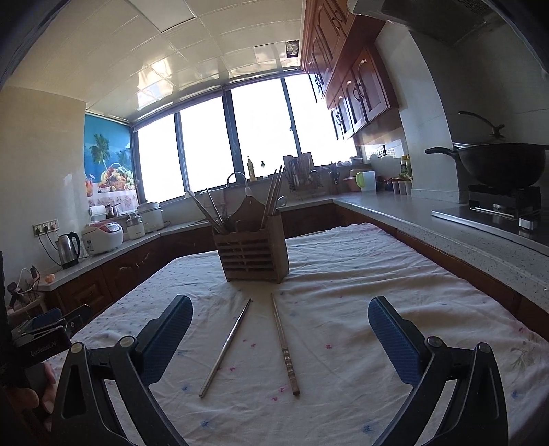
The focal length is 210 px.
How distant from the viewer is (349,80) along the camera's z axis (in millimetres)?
1107

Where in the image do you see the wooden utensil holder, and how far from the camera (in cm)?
[252, 252], 43.8 cm

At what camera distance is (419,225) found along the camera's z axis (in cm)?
43.0

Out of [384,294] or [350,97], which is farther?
[350,97]

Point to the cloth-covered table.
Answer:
[395, 292]

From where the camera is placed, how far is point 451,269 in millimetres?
301

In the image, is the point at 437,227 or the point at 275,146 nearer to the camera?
the point at 437,227

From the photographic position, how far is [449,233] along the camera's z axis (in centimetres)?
32.7

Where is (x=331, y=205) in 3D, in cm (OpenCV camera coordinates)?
(37.4, -21.7, 147.4)

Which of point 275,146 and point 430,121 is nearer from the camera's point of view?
point 430,121

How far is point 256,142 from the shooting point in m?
2.115

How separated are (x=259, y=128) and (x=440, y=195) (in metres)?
1.940

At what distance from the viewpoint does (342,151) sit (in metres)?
2.044

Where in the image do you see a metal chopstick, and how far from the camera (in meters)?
(226, 347), 0.250 meters

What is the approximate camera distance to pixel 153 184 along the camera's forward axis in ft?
7.397

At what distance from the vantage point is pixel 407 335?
66 millimetres

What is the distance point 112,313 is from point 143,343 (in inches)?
19.26

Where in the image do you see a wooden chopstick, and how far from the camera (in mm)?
[285, 347], 235 mm

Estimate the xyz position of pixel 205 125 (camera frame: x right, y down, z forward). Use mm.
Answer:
(-852, -1272, 2105)

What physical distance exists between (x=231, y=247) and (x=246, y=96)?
2.251 metres

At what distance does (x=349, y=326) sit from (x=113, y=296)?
1338 mm
